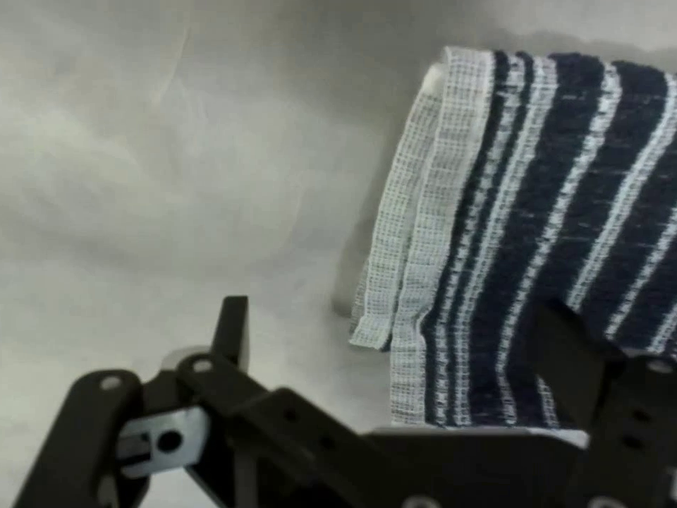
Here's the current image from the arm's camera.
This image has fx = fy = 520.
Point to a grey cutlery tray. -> This image doesn't seem to have a grey cutlery tray in it.
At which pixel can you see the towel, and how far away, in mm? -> (549, 176), 174 mm
